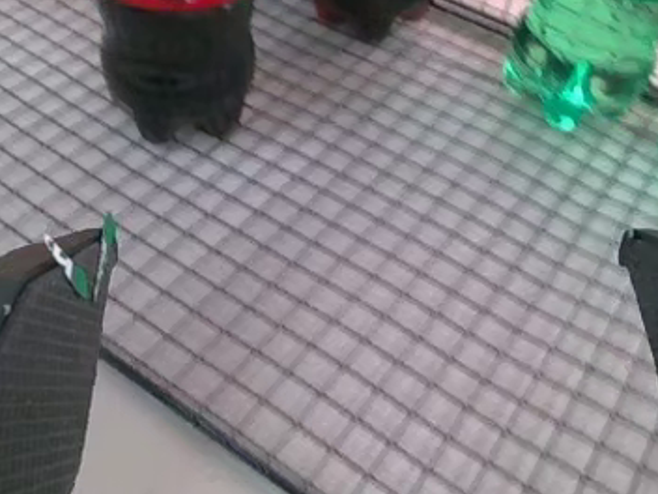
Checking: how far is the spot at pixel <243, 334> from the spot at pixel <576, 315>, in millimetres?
Approximately 120 millimetres

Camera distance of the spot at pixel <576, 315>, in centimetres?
Approximately 27.1 centimetres

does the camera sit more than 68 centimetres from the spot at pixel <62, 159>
No

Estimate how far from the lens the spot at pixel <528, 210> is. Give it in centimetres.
Approximately 30.6 centimetres

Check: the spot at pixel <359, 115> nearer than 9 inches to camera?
No

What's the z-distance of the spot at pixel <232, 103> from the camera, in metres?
Approximately 0.294 metres

